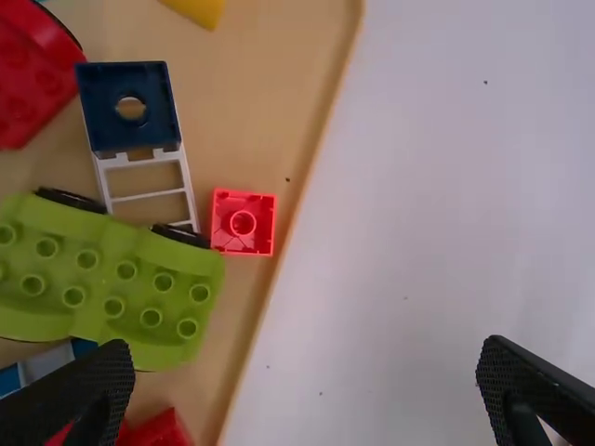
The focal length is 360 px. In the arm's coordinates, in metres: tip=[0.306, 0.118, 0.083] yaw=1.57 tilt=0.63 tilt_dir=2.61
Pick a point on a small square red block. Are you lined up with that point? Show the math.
Small square red block: pixel (242, 223)
Spot straight below the gripper: (236, 304)
Offset right in the picture ≈ -0.001 m
Offset up in the picture ≈ 0.043 m
Picture right, in the arm's axes = (cos(yaw), sin(yaw)) = (cos(1.57), sin(1.57)) = (0.001, 1.000)
Picture up, in the arm's axes = (-sin(yaw), cos(yaw)) = (-1.000, 0.001)
Move = offset right · picture right + offset up · picture up = -0.001 · (0.001, 1.000) + 0.043 · (-1.000, 0.001) = (-0.043, -0.001) m
New position = tip + move = (0.306, 0.118) + (-0.043, -0.001) = (0.263, 0.117) m
Distance to move = √((-0.043)² + (-0.001)²) = 0.043 m
Lined up (within 0.02 m)? 0.043 ≥ 0.02, so no
